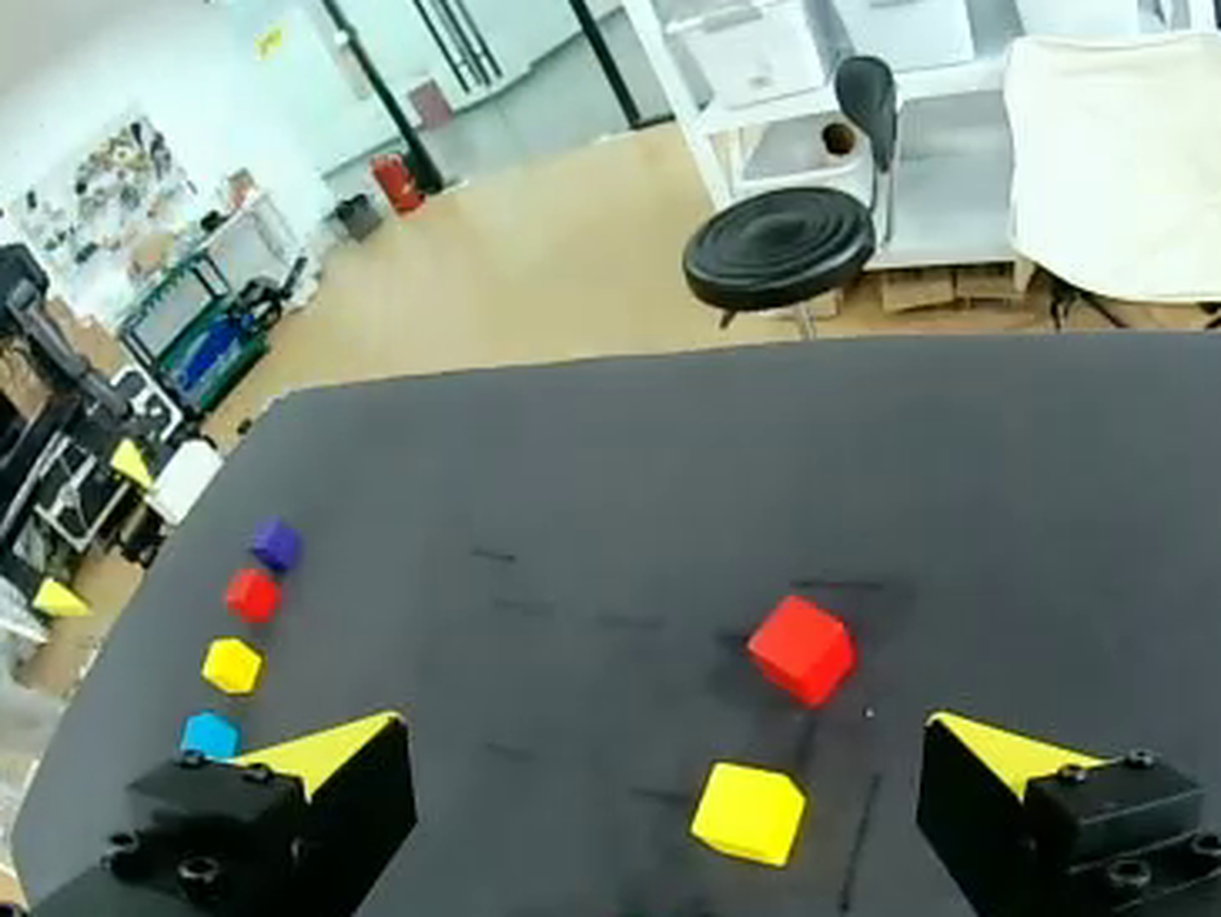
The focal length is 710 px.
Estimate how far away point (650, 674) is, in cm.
32.9
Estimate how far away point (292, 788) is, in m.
0.069
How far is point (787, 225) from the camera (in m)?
1.097
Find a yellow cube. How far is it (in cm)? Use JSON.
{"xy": [747, 818], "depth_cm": 23.4}
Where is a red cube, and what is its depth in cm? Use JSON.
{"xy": [807, 650], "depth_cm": 27.3}
